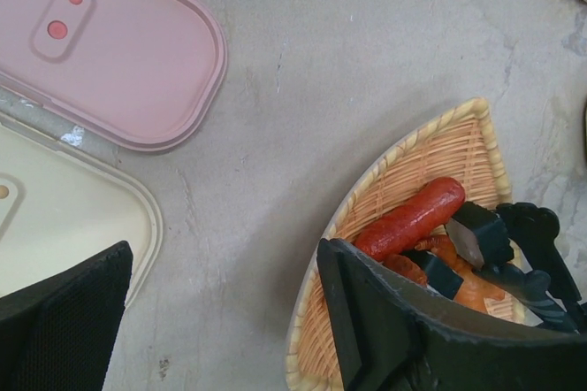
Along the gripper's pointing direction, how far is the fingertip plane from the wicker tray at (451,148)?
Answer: About 4.7 inches along the axis.
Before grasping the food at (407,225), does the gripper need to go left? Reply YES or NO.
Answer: NO
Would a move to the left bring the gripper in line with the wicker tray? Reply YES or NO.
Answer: NO
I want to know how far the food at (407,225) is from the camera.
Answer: That's 10.1 inches.
